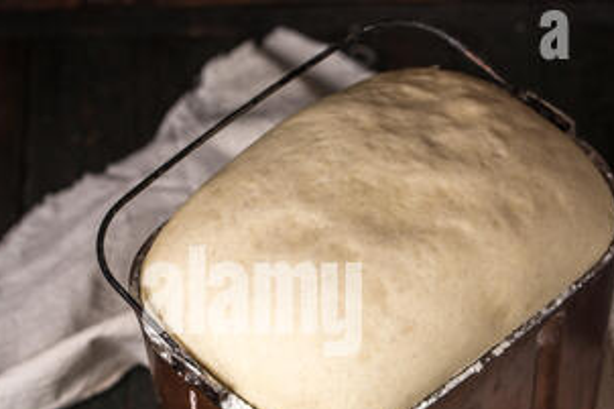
### Could you estimate how far the risen dough is from the camera? Give it in millimetres. Leave out the unit.
762

### Please tell me the depth of the metal wire handle as seen from the camera. Give it in millimetres. Leave out the unit.
821

### Work out whether the spot at <149, 151> or the spot at <454, 381> is the more distant one.
spot at <149, 151>

### Looking at this photo, what's the depth of the spot at <523, 153>? Give it in millimetres. Leave out the unit.
788

### Estimate the camera's range to the spot at <141, 53>. Give it in millimetres. Leave out the unit.
1091

### I need the actual distance from the metal wire handle at <263, 96> to the risen dough at <411, 232>, not the on-screen one. Give it in millimetres. Leave out the unit.
99

